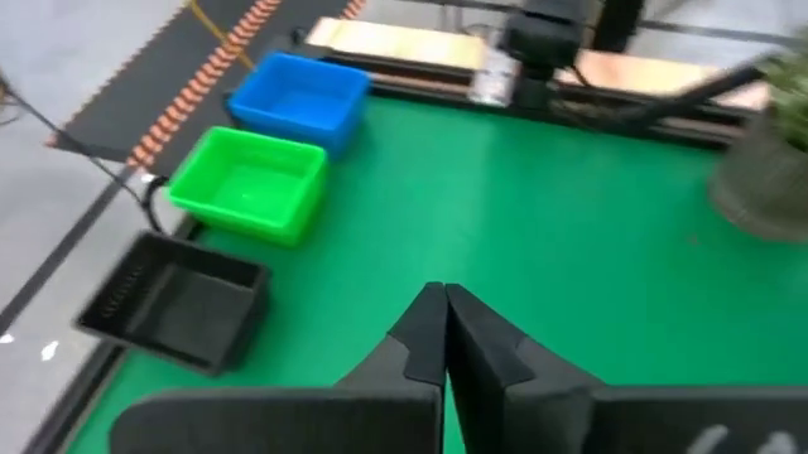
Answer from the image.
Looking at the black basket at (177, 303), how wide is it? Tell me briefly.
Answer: Maybe 15.8 cm.
